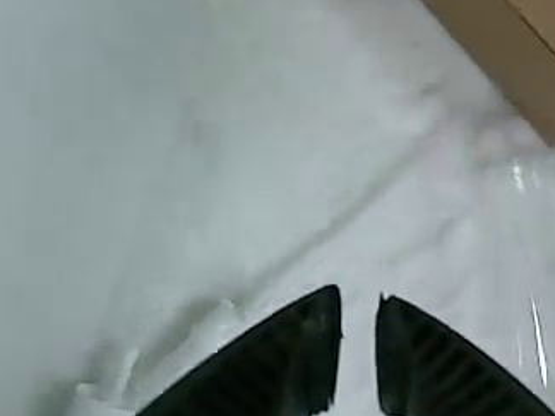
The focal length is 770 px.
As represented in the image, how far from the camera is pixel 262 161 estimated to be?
29.2 centimetres

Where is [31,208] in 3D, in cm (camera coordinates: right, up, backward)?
(-8.4, 0.0, -28.4)

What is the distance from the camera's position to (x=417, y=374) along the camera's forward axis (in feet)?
0.38

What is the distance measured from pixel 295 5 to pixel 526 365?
16.9cm

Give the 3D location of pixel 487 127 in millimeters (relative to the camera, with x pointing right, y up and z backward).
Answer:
(86, 34, -312)

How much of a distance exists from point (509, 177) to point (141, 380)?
0.534 ft

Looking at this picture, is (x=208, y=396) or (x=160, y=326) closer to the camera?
(x=208, y=396)

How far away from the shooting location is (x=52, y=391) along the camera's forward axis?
27.3 centimetres

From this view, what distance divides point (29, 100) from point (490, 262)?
0.594ft

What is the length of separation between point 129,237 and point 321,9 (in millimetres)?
113

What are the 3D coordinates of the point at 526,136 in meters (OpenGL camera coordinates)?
(0.104, 0.031, -0.314)

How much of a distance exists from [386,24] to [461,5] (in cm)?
3.1

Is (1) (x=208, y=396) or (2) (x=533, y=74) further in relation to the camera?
(2) (x=533, y=74)

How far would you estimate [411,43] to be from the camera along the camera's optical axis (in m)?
0.31

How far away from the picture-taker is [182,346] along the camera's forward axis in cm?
27.7

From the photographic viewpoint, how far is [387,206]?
0.955 feet

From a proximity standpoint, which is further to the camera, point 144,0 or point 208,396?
point 144,0

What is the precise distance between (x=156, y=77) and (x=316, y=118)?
6.0 centimetres

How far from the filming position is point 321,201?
29.0cm

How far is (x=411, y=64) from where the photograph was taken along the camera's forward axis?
30.4 centimetres

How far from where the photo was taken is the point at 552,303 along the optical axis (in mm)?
302
